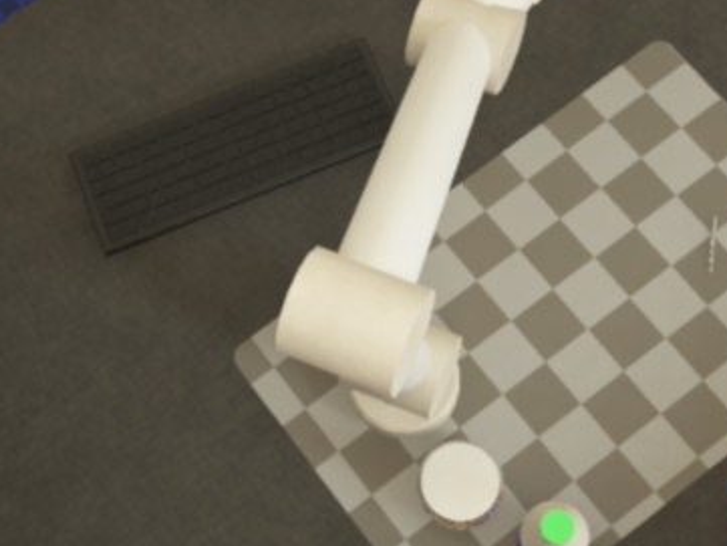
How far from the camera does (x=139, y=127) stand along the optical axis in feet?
5.15

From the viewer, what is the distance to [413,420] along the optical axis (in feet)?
4.66

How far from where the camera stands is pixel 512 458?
1435 mm

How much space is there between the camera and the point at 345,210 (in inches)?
60.49

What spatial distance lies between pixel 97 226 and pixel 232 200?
0.15 meters

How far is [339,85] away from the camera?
5.143 feet

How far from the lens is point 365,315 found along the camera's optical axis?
3.383 ft

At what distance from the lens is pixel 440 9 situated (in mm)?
1373

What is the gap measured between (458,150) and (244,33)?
465 mm

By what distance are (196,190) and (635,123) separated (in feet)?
1.60

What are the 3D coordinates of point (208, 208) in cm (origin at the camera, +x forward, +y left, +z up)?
(153.2, 16.9, 7.1)

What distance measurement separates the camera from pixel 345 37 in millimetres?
1606

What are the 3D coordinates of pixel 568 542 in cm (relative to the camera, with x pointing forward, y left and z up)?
(127.6, -18.5, -24.4)
